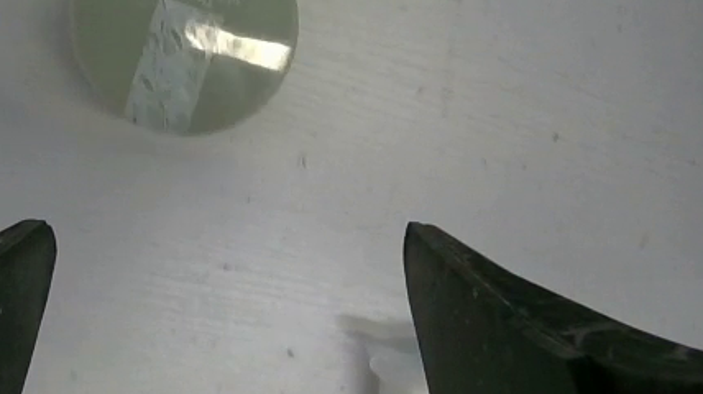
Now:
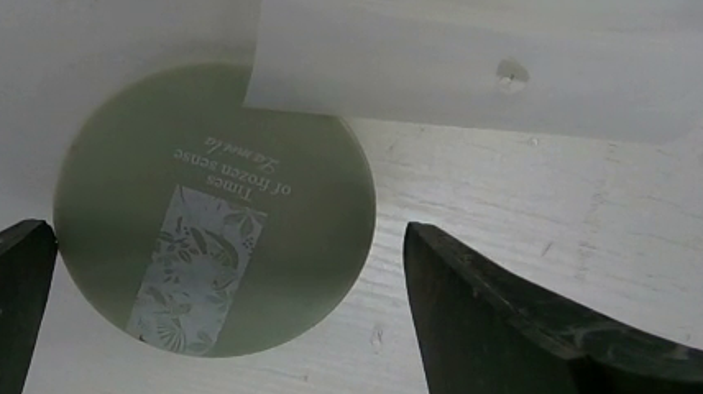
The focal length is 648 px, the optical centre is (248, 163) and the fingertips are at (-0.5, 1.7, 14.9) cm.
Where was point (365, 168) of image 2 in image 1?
out of view
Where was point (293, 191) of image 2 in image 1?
[241, 1]
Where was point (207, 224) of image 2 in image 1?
[182, 25]
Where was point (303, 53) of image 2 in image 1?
out of view
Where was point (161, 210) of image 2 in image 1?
[149, 16]
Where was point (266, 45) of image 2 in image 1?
out of view
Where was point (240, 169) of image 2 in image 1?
out of view
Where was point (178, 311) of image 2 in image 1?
[162, 95]
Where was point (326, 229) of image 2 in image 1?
[264, 32]
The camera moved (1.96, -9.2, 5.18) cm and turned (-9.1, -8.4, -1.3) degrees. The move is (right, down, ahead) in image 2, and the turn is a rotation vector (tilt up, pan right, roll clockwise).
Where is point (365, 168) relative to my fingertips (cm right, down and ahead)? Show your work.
In image 1: out of view, so can't triangulate
Estimated depth: about 14.7 cm
Right of the camera = (x - centre x) * depth / focal length = (365 - 248) * 14.7 / 648 = 2.7 cm
Down from the camera = (y - centre y) * depth / focal length = (168 - 163) * 14.7 / 648 = 0.1 cm
Offset = (right, down, depth) - fingertips = (2.7, 0.1, 14.7) - (-0.5, 1.7, 14.9) = (3.2, -1.6, -0.2) cm
Between the fingers? maybe
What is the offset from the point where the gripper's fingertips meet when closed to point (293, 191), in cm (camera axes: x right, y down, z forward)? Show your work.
In image 1: (241, 1)
Lens distortion: small
Without the rotation = (241, 1) rotated by (9.1, 8.4, 1.3) degrees = (344, -115)
Parallax in y = -115 - 191 = -306 px
Pixels from centre = -115 - 163 = -278 px
Depth = (focal length * move down - pixels from centre * move ahead) / parallax = (648 * (-9.2) - (-278) * 5.18) / (-306) = (-5961.6 - (-1440.04)) / (-306) = -4521.56 / (-306) = 14.8 cm
Right of the camera = (x - centre x) * depth / focal length = (293 - 248) * 14.8 / 648 = 1.0 cm
Down from the camera = (y - centre y) * depth / focal length = (191 - 163) * 14.8 / 648 = 0.6 cm
Offset = (right, down, depth) - fingertips = (1.0, 0.6, 14.8) - (-0.5, 1.7, 14.9) = (1.5, -1.1, -0.1) cm
Between the fingers? maybe
